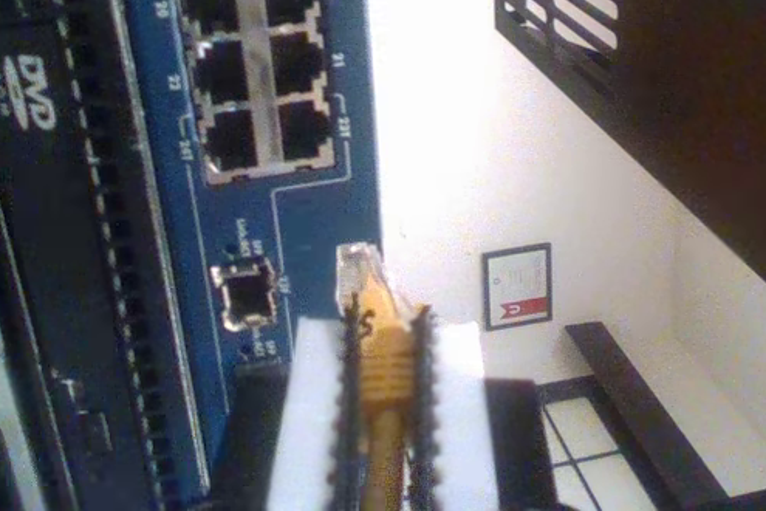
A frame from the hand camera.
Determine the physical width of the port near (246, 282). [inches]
0.4 inches.
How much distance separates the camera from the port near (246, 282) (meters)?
0.196 meters.
